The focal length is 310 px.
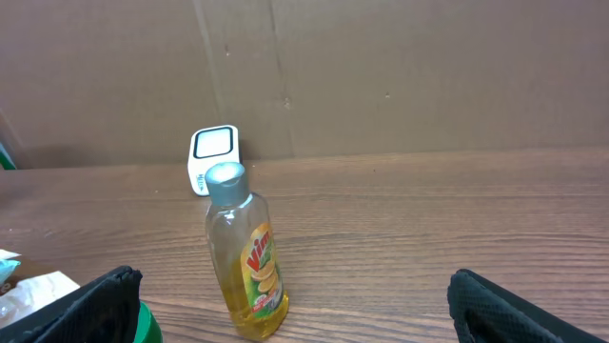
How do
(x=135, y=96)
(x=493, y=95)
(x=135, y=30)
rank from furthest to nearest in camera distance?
(x=135, y=96) → (x=135, y=30) → (x=493, y=95)

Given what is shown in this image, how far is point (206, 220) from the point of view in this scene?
0.814ft

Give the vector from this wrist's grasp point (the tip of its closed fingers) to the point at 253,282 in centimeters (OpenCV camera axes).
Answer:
(-4.0, 5.8, 16.0)

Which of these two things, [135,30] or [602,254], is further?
[135,30]

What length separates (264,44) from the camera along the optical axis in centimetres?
56.9

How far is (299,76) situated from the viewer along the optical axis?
583 mm

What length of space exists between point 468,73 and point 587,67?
171mm

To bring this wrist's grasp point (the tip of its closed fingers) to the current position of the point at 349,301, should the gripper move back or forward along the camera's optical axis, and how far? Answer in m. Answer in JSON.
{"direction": "forward", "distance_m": 0.213}

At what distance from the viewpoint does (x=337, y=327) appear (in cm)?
28.4

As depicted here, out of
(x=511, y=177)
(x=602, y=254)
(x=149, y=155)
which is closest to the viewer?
(x=602, y=254)

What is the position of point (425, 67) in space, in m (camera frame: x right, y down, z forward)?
(0.214, -0.177, 0.530)

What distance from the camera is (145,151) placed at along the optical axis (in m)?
0.743

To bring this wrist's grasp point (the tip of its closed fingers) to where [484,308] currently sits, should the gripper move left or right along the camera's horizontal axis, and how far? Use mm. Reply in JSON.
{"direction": "right", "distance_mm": 46}

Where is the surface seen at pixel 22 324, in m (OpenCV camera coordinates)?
(-0.056, 0.031, 0.061)

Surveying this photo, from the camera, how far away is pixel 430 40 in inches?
20.09

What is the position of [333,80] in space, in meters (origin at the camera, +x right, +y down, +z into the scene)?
(0.059, -0.166, 0.574)

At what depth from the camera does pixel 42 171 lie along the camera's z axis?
79.8 cm

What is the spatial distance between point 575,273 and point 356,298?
216 mm

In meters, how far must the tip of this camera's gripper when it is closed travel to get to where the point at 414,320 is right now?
0.234

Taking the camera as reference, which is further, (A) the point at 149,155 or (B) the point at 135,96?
(A) the point at 149,155

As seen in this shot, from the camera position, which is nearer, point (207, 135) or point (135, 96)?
point (207, 135)

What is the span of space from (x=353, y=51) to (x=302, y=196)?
0.887 ft

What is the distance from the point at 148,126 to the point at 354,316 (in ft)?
2.059

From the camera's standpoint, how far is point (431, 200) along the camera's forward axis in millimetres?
447

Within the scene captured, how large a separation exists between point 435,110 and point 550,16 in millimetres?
205

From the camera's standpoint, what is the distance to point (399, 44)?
0.522m

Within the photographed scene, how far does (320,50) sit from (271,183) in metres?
0.254
